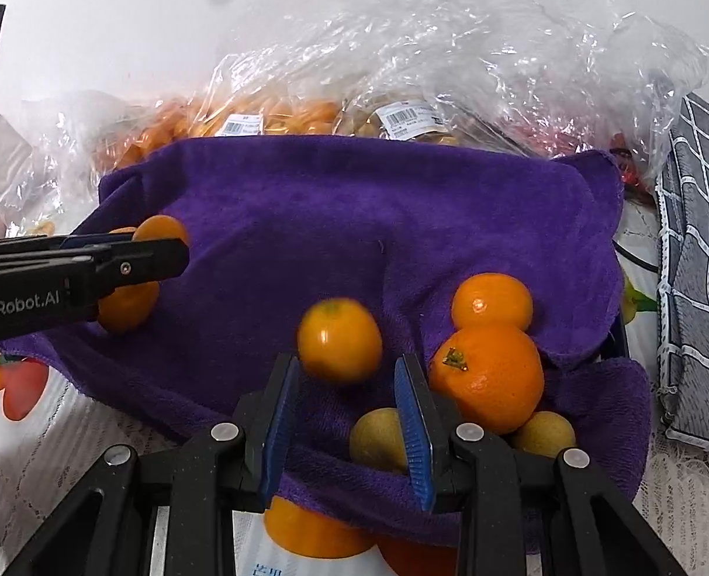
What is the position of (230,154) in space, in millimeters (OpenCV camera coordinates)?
(-102, -108, 268)

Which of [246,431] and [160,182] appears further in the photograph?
[160,182]

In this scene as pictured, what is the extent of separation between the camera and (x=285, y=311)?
0.588 ft

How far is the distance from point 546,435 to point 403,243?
130 millimetres

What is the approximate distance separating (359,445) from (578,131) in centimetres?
25.5

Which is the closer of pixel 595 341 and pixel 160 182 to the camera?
pixel 595 341

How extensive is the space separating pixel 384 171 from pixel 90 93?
0.333m

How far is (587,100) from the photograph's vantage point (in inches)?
7.68

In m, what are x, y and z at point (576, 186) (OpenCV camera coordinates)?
(0.136, -0.060, 0.184)

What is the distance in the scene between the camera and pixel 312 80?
30.4 cm

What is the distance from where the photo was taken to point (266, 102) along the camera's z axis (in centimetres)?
30.4

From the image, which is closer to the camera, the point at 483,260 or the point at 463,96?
the point at 483,260

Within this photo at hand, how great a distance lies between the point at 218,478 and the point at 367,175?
0.218 m

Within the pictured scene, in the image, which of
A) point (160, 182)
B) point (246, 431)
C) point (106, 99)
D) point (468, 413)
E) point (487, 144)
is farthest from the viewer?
point (106, 99)

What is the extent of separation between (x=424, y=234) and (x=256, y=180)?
0.463 feet

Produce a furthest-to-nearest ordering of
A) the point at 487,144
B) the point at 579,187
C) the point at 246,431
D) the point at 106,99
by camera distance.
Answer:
the point at 106,99, the point at 487,144, the point at 579,187, the point at 246,431

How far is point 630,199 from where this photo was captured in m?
0.229

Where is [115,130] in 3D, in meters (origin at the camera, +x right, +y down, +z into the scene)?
(-0.258, -0.168, 0.299)

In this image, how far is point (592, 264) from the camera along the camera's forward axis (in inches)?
5.89

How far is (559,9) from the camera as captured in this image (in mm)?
161

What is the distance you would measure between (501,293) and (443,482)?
92 millimetres

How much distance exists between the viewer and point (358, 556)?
10.4 centimetres

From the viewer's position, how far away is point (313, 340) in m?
0.128
